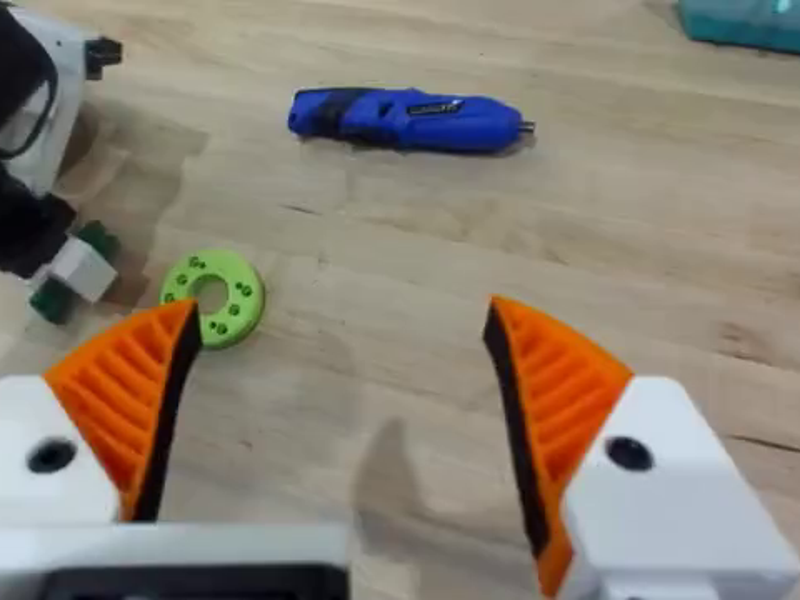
Compared to 3 inches, is the screwdriver near [405, 117] wider? No.
Distance of the screwdriver near [405, 117] from the lens? Use inches. Round it. 21 inches.
the depth at the disc near [215, 297]? Use inches. Round it. 22 inches.
The screwdriver near [405, 117] from the disc near [215, 297], distance? Use inches. Round it. 9 inches.
